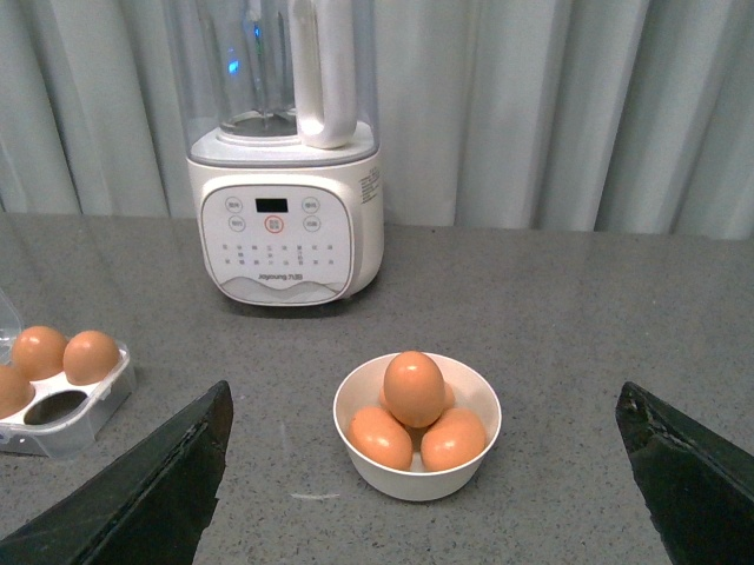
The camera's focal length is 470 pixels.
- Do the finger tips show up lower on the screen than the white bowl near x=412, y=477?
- No.
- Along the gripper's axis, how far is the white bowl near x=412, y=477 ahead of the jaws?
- ~12.0cm.
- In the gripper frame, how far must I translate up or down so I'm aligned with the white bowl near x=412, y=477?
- Down: 18.1cm.
